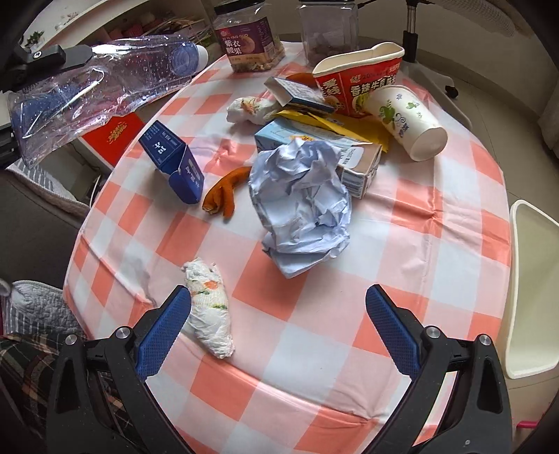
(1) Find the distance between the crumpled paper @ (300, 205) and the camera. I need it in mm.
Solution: approximately 138 mm
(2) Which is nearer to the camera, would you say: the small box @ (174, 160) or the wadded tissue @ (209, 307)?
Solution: the wadded tissue
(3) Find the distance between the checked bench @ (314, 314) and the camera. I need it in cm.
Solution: approximately 16.4 cm
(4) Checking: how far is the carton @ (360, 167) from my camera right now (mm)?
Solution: approximately 166 mm
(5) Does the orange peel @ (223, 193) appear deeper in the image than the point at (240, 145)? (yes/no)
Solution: no
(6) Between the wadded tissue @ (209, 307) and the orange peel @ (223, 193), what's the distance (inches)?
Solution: approximately 4.4 in
